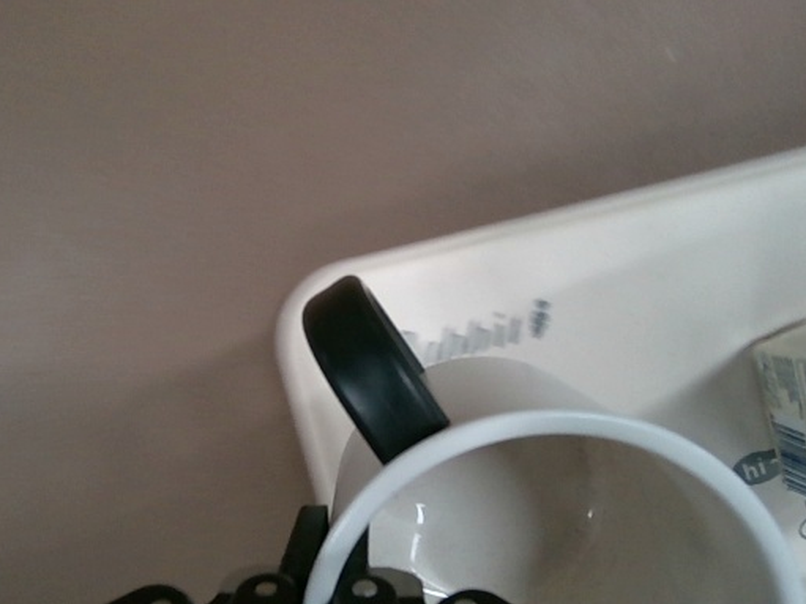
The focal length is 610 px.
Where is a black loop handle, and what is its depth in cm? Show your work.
Position in the image: (373, 372)
Opposite edges: (322, 293), (417, 440)
Apparent span = √((417 − 322)² + (440 − 293)²) = 175 px
Physical span ≈ 3.5 cm
Depth = focal length × physical span / apparent span = 610 × 3.5 / 175 = 12.2 cm
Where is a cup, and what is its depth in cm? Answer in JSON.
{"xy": [576, 511], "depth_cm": 22.4}
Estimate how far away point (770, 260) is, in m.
0.269
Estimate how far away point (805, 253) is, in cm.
27.0
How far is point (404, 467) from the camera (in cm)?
11.6
